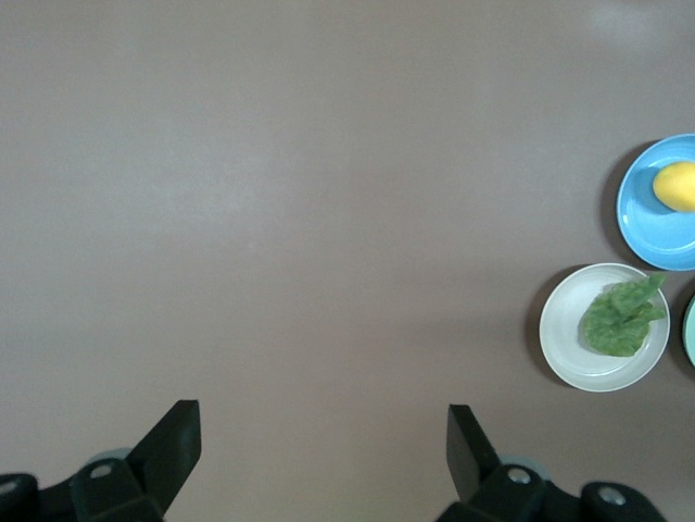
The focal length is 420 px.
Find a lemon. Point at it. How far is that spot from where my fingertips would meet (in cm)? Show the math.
Where the fingertips would meet: at (324, 425), depth: about 16.4 cm
Lemon: at (675, 186), depth: about 57.3 cm
Ahead = object depth - fingertip depth = 57.3 - 16.4 = 40.9 cm
Right of the fingertips: about 45.7 cm
Down from the fingertips: about -17.1 cm
Total distance = sqrt(ahead^2 + right^2 + down^2) = sqrt(40.9^2 + 45.7^2 + (-17.1)^2) = 63.7 cm
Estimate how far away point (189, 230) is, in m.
0.630
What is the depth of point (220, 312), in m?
0.644
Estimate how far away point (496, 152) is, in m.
0.623
